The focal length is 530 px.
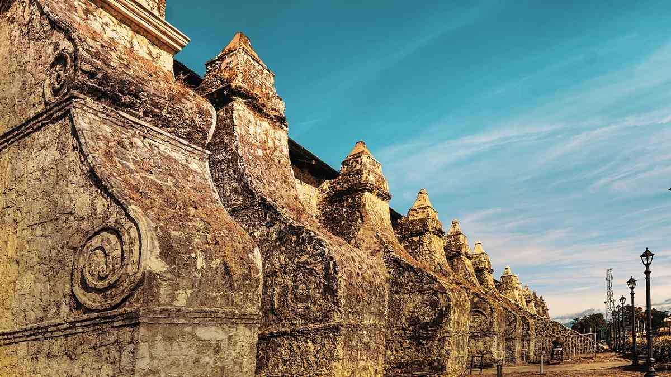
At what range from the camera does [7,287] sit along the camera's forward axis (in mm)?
4867

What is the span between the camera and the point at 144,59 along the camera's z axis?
19.4 ft

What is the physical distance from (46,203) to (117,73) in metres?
1.34

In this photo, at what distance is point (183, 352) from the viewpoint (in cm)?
409

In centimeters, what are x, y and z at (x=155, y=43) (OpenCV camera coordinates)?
(-212, -171, 627)

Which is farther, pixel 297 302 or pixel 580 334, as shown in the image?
pixel 580 334

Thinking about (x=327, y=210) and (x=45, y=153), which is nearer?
(x=45, y=153)

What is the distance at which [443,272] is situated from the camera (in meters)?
13.9

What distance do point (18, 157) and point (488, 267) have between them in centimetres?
2333

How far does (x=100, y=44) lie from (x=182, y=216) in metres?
1.95

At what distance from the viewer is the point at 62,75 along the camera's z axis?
4848 millimetres

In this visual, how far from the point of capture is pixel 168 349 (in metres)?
3.97

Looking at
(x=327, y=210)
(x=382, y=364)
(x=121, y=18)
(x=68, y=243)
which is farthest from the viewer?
(x=327, y=210)

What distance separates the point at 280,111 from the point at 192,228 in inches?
158

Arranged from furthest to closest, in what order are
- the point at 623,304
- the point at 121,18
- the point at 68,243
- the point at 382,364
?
the point at 623,304 > the point at 382,364 > the point at 121,18 > the point at 68,243

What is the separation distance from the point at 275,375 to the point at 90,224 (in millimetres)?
2979

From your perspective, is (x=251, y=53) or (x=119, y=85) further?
(x=251, y=53)

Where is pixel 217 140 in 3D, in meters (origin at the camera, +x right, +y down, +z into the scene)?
(-1.62, -0.66, 7.32)

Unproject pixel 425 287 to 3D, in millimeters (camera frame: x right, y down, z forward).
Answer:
(1589, 1751, 9398)

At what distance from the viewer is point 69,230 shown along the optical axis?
4438mm

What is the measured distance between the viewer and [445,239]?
20.2 meters

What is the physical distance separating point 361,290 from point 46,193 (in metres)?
3.59

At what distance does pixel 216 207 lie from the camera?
5168mm
